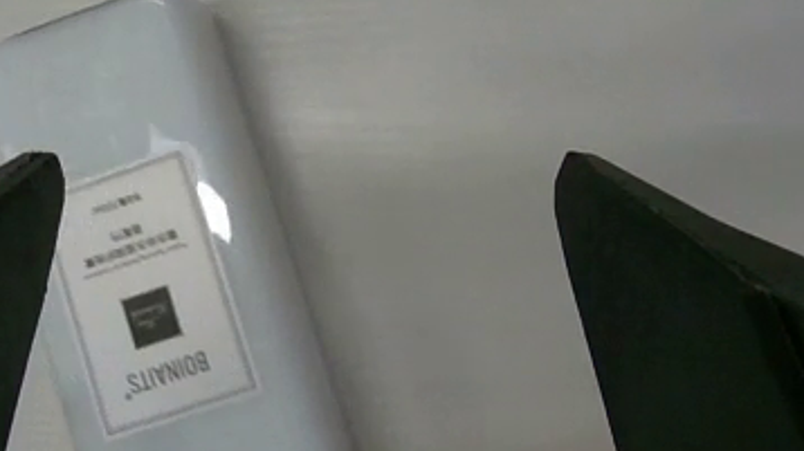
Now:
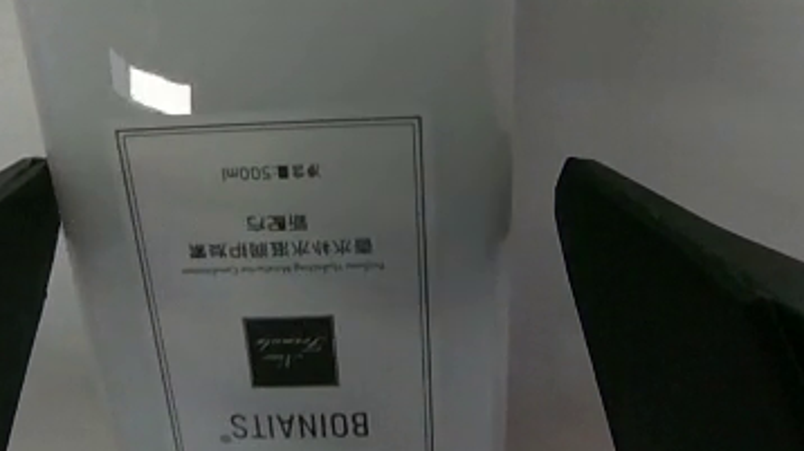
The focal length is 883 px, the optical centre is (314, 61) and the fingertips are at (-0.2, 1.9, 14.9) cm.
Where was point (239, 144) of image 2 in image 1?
[98, 192]
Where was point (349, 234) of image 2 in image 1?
[163, 229]
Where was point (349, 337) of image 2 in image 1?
[180, 298]
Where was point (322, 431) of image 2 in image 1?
[181, 373]
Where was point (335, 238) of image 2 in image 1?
[157, 234]
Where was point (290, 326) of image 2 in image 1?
[147, 298]
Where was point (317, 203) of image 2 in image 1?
[143, 215]
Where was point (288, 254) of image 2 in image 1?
[135, 251]
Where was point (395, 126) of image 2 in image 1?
[169, 160]
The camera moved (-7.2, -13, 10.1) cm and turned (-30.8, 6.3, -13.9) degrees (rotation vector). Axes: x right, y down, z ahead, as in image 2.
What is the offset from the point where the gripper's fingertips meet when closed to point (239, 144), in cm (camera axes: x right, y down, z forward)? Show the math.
Same point in image 1: (98, 192)
Lens distortion: small
With the camera's turn undone = (98, 192) rotated by (30.8, -6.3, 13.9) degrees = (1, -382)
Shift in y = -382 − 144 = -526 px
Pixels from centre = -382 − 61 = -443 px
Depth = (focal length × move down − pixels from centre × move ahead) / shift = (883 × (-13) − (-443) × 10.1) / (-526) = (-11479 − (-4474.3)) / (-526) = -7004.7 / (-526) = 13.3 cm
Right of the camera = (x − centre x) × depth / focal length = (239 − 314) × 13.3 / 883 = -1.1 cm
Down from the camera = (y − centre y) × depth / focal length = (144 − 61) × 13.3 / 883 = 1.3 cm
Offset = (right, down, depth) − fingertips = (-1.1, 1.3, 13.3) − (-0.2, 1.9, 14.9) = (-0.9, -0.6, -1.6) cm
Would the fingertips close on that exact spot? maybe
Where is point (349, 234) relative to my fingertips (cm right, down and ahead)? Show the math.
Same point in image 1: (163, 229)
Lens distortion: small
With the camera's turn undone = (163, 229) rotated by (30.8, -6.3, 13.9) degrees = (70, -318)
Shift in y = -318 − 234 = -552 px
Pixels from centre = -318 − 61 = -379 px
Depth = (focal length × move down − pixels from centre × move ahead) / shift = (883 × (-13) − (-379) × 10.1) / (-552) = (-11479 − (-3827.9)) / (-552) = -7651.1 / (-552) = 13.9 cm
Right of the camera = (x − centre x) × depth / focal length = (349 − 314) × 13.9 / 883 = 0.6 cm
Down from the camera = (y − centre y) × depth / focal length = (234 − 61) × 13.9 / 883 = 2.7 cm
Offset = (right, down, depth) − fingertips = (0.6, 2.7, 13.9) − (-0.2, 1.9, 14.9) = (0.8, 0.8, -1.0) cm
Would the fingertips close on that exact spot? yes
